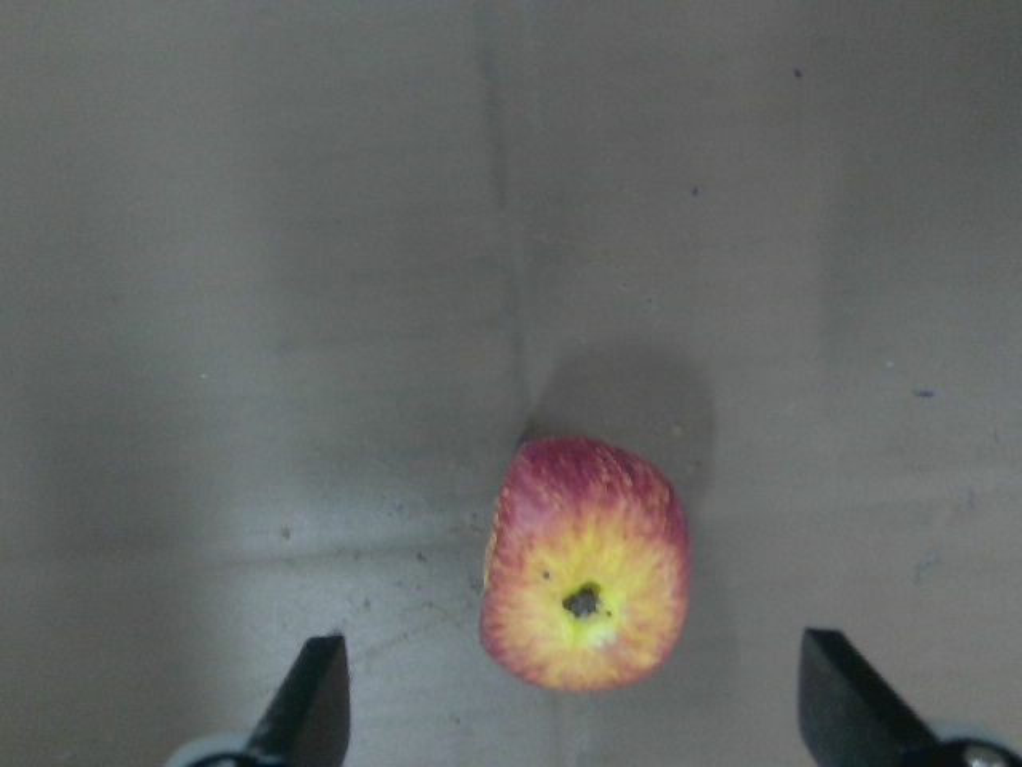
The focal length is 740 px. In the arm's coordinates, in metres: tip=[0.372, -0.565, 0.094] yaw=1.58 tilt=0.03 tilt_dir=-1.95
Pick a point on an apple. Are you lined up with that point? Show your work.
Apple: pixel (586, 550)
Spot straight below the gripper: (565, 604)
Error right in the picture: about 0.006 m
Error up in the picture: about 0.014 m
Picture right, in the arm's axes = (cos(yaw), sin(yaw)) = (cos(1.58), sin(1.58)) = (-0.009, 1.000)
Picture up, in the arm's axes = (-sin(yaw), cos(yaw)) = (-1.000, -0.009)
Move = error right * picture right + error up * picture up = 0.006 * (-0.009, 1.000) + 0.014 * (-1.000, -0.009) = (-0.014, 0.006) m
Target = tip + move = (0.372, -0.565) + (-0.014, 0.006) = (0.358, -0.559) m
Distance to move = sqrt((-0.014)^2 + 0.006^2) = 0.015 m
Lined up (within 0.02 m)? 0.015 < 0.02, so yes
